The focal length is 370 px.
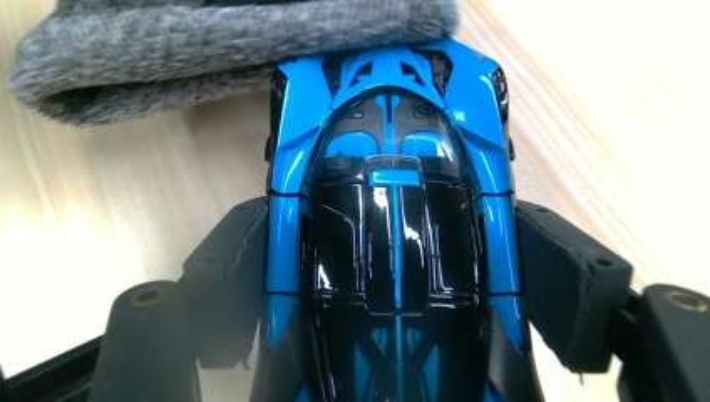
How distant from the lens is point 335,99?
9.0 cm

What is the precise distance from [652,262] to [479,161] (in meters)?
0.12

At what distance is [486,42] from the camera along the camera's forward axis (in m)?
0.19

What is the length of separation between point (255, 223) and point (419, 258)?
0.04 meters

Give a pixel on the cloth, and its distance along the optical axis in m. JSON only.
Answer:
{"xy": [226, 51], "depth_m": 0.107}

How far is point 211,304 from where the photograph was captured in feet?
0.20

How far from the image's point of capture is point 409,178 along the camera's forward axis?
3.15 inches

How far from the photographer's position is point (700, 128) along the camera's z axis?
173mm

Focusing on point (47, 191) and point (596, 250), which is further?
point (47, 191)

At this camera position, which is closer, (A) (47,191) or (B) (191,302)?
(B) (191,302)

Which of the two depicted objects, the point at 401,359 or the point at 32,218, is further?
the point at 32,218

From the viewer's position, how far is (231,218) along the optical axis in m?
0.08

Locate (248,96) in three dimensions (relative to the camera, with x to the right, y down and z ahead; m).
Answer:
(-0.053, -0.052, 0.183)

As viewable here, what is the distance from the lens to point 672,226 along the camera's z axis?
0.516 ft

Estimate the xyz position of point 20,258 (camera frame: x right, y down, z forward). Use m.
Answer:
(-0.145, 0.025, 0.157)

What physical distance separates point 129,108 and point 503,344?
0.14m

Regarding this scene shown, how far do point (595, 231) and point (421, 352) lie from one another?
126 millimetres

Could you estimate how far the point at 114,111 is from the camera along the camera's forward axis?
5.22 inches
